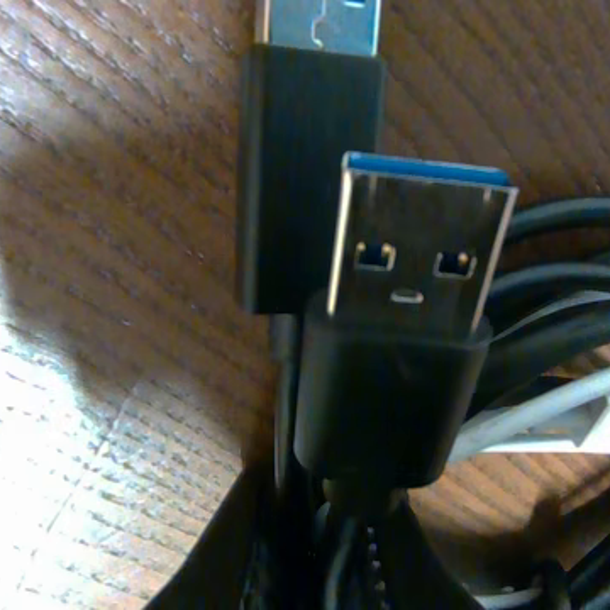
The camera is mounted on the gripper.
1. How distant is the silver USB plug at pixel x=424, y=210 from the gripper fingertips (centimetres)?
approx 6.2 cm
